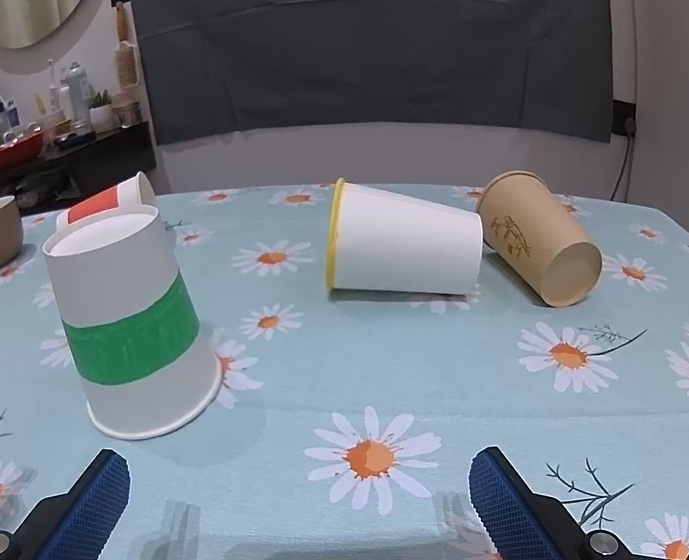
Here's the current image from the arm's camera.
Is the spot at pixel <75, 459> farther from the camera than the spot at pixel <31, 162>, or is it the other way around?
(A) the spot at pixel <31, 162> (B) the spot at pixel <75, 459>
(A) the spot at pixel <31, 162>
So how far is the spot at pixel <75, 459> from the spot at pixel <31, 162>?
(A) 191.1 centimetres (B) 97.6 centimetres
(B) 97.6 centimetres
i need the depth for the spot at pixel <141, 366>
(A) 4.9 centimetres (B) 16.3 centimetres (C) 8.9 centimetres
(B) 16.3 centimetres
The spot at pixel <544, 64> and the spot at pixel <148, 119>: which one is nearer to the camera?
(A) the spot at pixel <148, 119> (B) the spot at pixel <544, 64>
(B) the spot at pixel <544, 64>
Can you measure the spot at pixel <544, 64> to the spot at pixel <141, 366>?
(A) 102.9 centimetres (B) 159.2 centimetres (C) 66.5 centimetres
(A) 102.9 centimetres
